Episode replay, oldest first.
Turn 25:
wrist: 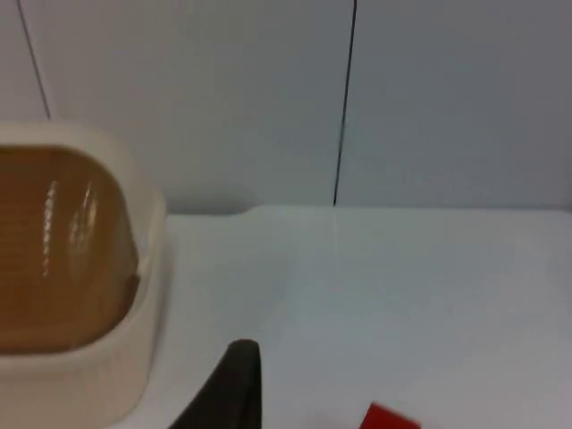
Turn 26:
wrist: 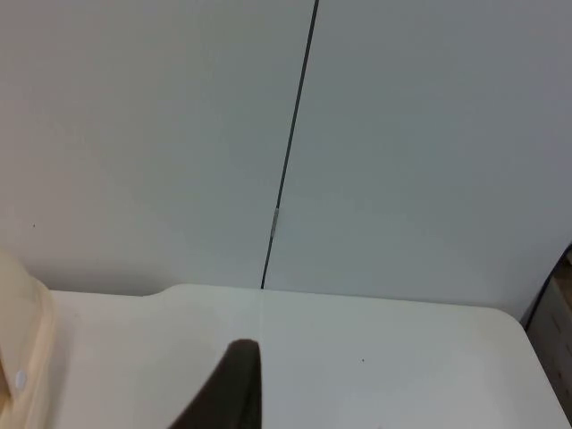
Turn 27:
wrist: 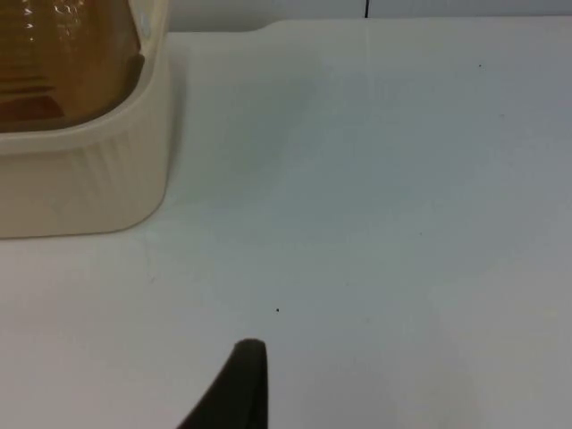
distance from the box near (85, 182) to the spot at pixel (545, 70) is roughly 53.0 cm
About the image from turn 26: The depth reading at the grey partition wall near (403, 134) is 60.5 cm.
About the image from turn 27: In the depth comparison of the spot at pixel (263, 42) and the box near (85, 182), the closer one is the box near (85, 182).
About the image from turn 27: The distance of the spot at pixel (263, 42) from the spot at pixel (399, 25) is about 18.0 cm.
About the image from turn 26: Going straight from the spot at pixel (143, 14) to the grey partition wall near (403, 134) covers 29.5 cm.
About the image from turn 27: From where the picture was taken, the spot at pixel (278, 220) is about 50.3 cm away.
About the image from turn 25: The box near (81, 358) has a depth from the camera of 44.8 cm.
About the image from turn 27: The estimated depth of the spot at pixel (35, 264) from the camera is 47.9 cm.
